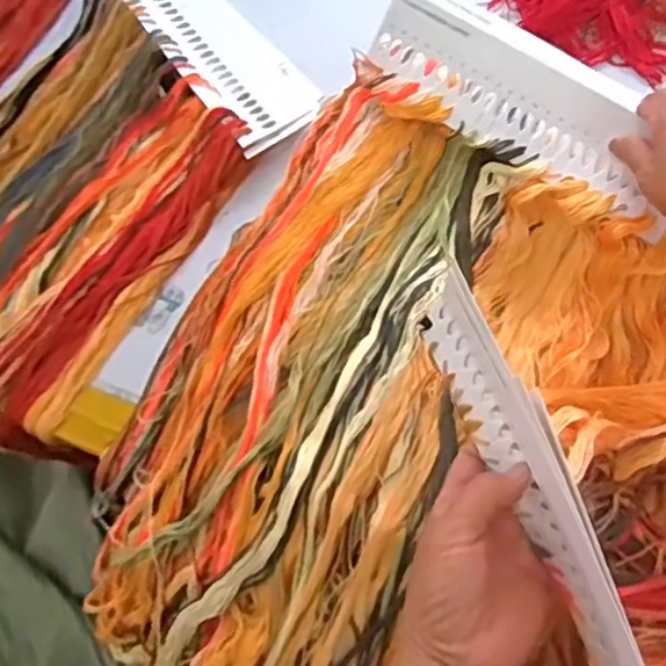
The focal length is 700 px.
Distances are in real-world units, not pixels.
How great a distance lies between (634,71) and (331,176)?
0.33 metres

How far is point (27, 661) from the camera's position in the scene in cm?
105.1

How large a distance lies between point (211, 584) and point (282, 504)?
0.07 meters

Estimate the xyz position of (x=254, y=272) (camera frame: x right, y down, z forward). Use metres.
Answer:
(-0.051, -0.050, 0.545)

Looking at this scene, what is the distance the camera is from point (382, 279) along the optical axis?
534mm

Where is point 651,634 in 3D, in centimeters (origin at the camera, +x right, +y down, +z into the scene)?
(18.2, 16.7, 40.4)

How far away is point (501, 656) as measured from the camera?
0.36 m

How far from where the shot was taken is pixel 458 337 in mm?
410

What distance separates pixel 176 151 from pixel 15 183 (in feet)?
0.51

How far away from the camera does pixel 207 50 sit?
0.70 m

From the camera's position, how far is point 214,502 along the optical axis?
0.53 m

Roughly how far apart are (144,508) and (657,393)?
365mm

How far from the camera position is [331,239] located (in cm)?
53.5

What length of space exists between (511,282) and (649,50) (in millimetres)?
308

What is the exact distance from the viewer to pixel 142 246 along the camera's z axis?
26.96 inches

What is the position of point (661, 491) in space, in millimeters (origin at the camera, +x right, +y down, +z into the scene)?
(258, 123, 537)

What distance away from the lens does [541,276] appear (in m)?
0.51
